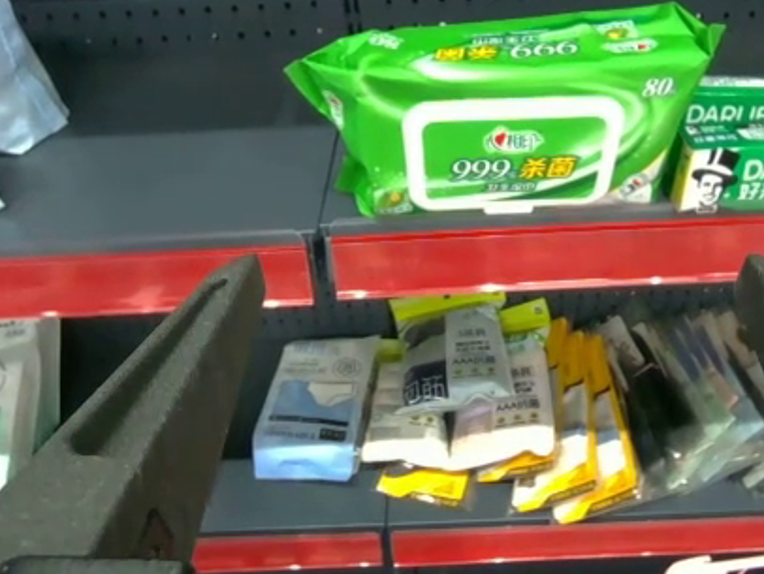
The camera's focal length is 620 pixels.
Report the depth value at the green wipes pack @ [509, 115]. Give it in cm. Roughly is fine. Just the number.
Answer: 31
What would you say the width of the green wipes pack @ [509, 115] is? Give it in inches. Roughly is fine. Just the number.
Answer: 4
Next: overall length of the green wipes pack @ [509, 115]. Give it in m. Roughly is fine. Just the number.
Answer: 0.18
